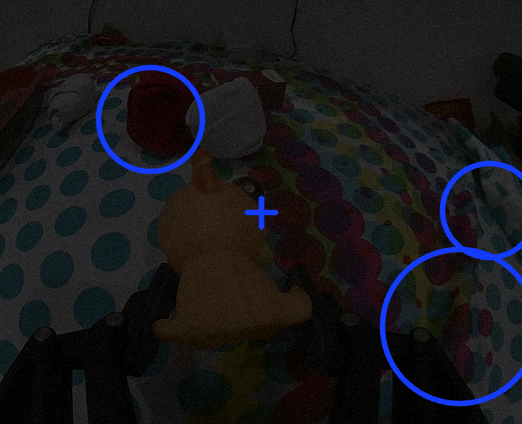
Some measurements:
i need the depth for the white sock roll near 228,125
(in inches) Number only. 5.2
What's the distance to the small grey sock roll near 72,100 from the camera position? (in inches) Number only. 5.9
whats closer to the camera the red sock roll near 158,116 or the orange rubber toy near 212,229 orange rubber toy
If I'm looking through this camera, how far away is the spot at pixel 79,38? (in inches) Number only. 10.5
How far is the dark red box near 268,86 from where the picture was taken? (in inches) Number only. 7.2
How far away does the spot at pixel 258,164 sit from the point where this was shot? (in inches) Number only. 6.3
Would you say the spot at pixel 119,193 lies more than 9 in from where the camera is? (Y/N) N
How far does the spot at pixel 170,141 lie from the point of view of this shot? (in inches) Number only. 5.8
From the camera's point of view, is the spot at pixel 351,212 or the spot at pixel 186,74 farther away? spot at pixel 186,74
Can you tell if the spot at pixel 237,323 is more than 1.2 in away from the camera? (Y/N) Y
